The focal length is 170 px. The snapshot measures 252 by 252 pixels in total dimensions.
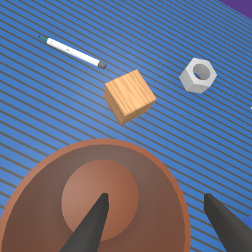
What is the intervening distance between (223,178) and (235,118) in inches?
3.34

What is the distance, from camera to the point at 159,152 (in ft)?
0.648

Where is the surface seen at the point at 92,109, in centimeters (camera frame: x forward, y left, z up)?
(20.0, 3.9, 1.9)

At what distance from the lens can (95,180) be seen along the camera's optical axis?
0.577 ft

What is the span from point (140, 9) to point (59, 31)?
0.123 meters

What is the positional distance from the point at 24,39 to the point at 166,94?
0.188 metres

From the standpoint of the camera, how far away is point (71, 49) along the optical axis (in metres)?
0.207

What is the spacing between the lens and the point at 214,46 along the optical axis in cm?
25.3

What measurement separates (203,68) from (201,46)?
2.11 inches

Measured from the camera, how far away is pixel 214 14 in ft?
0.890

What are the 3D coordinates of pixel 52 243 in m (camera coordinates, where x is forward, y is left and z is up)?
(0.117, 0.049, -0.080)

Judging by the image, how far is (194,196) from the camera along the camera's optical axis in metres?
0.189

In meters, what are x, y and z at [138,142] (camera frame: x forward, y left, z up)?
(0.197, -0.015, -0.020)

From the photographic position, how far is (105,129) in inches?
7.70

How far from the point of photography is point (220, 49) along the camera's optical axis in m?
0.253

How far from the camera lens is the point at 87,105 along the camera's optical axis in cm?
20.0
